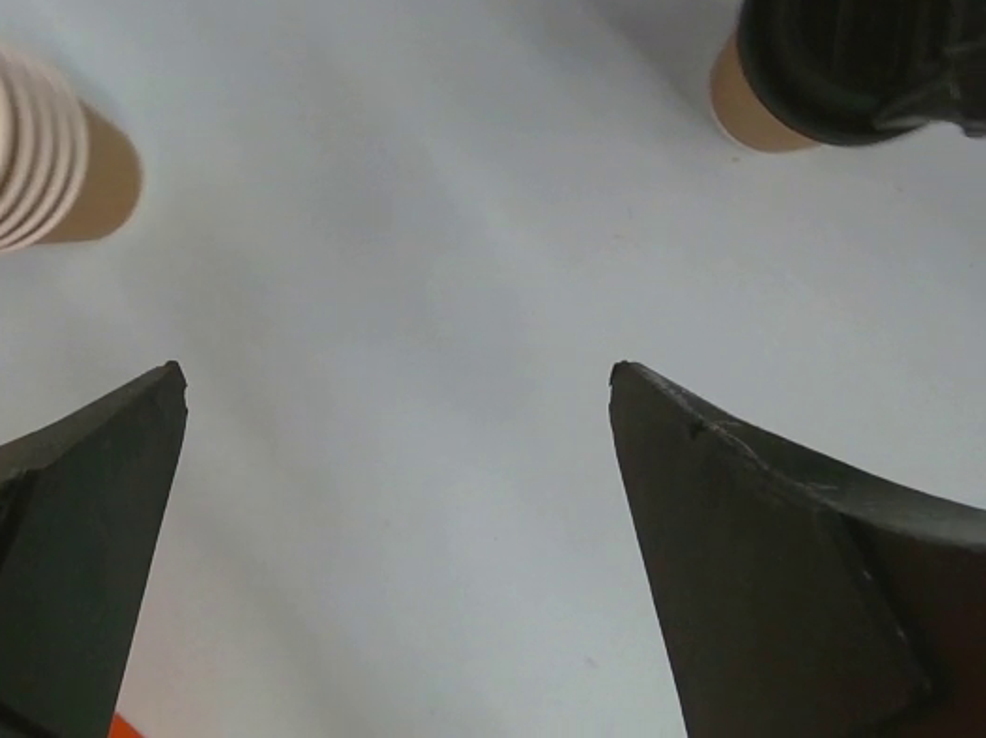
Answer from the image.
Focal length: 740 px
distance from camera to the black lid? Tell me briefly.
Roughly 26.6 cm.
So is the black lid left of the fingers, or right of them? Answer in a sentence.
It's right for the black lid.
